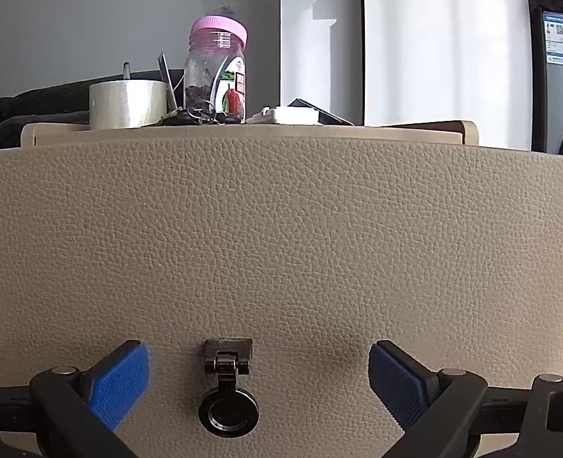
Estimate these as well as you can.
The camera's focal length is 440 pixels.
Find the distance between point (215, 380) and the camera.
~16.6 cm
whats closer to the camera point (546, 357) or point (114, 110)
point (546, 357)
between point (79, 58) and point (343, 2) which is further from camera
point (79, 58)
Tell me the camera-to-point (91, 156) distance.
~14.9 cm
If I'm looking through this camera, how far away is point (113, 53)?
~209.7 cm
